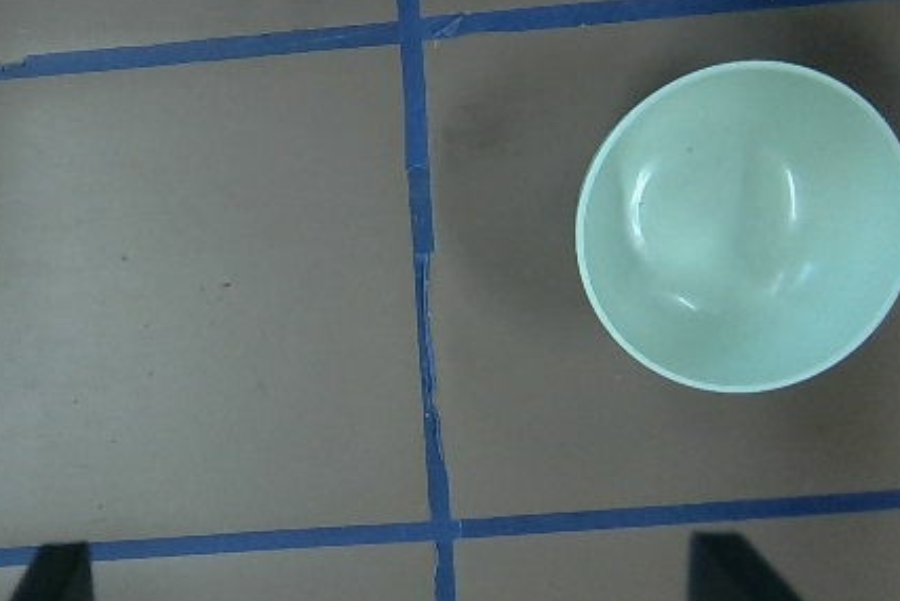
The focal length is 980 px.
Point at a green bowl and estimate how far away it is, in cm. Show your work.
Position in the image: (745, 222)
Edges: (746, 62), (746, 391)
Span in pixels = 391 - 62 = 329 px
Actual span ≈ 13.5 cm
Distance from the camera = focal length · actual span / span in pixels = 980 · 13.5 / 329 = 40.2 cm
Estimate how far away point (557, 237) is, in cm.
45.3
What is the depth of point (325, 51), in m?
0.44
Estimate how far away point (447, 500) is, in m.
0.47
